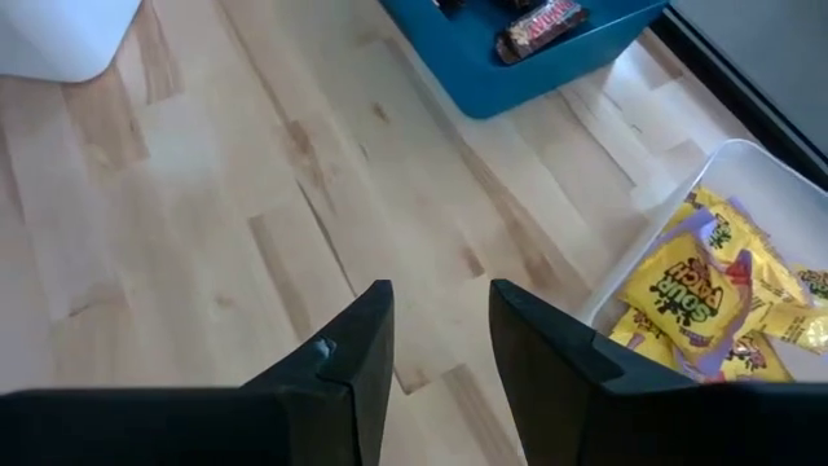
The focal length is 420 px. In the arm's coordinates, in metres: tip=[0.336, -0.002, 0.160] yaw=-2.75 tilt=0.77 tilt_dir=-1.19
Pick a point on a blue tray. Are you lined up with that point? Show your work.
Blue tray: at (489, 86)
Spot straight below the gripper: (426, 369)
Gap right in the picture ≈ 0.044 m
Gap up in the picture ≈ 0.184 m
Picture right, in the arm's axes = (cos(yaw), sin(yaw)) = (cos(-2.75), sin(-2.75)) = (-0.924, -0.382)
Picture up, in the arm's axes = (-sin(yaw), cos(yaw)) = (0.382, -0.924)
Move = gap right × picture right + gap up × picture up = 0.044 × (-0.924, -0.382) + 0.184 × (0.382, -0.924) = (0.030, -0.187) m
Target = tip + move = (0.336, -0.002) + (0.030, -0.187) = (0.366, -0.189) m
Length of the move = √(0.030² + (-0.187)²) = 0.189 m
Lined up (within 0.02 m)? 0.189 ≥ 0.02, so no
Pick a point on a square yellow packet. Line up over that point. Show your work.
Square yellow packet: at (691, 298)
Spot straight below the gripper: (426, 369)
Gap right in the picture ≈ 0.154 m
Gap up in the picture ≈ 0.036 m
Picture right, in the arm's axes = (cos(yaw), sin(yaw)) = (cos(-2.75), sin(-2.75)) = (-0.924, -0.382)
Picture up, in the arm's axes = (-sin(yaw), cos(yaw)) = (0.382, -0.924)
Move = gap right × picture right + gap up × picture up = 0.154 × (-0.924, -0.382) + 0.036 × (0.382, -0.924) = (-0.129, -0.092) m
Target = tip + move = (0.336, -0.002) + (-0.129, -0.092) = (0.207, -0.094) m
Length of the move = √((-0.129)² + (-0.092)²) = 0.158 m
Already lined up (within 0.02 m)? 0.158 ≥ 0.02, so no
